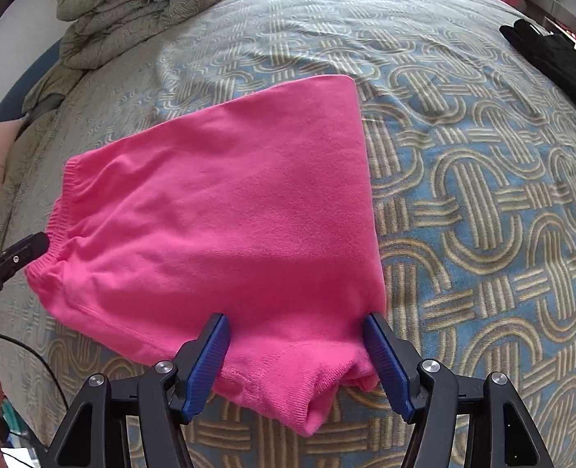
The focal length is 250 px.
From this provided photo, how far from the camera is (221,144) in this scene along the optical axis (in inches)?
6.08

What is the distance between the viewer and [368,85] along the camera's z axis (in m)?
0.19

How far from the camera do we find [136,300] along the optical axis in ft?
0.41

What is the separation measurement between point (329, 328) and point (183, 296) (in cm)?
7.4

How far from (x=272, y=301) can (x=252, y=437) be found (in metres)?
0.08

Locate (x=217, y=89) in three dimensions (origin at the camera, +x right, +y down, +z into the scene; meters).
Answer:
(-0.080, -0.163, 0.241)

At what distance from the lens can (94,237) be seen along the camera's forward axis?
16.2cm

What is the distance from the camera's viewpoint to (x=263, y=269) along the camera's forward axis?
0.370ft

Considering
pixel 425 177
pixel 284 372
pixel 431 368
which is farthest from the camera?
pixel 425 177

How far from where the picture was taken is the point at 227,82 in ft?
0.79

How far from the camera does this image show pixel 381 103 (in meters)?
0.17

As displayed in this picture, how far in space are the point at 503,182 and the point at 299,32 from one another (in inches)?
11.90

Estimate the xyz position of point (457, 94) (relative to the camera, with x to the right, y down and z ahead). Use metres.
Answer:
(0.151, -0.130, 0.163)

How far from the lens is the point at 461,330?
104mm

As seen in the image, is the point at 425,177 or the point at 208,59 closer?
the point at 425,177

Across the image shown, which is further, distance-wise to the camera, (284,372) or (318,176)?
(318,176)
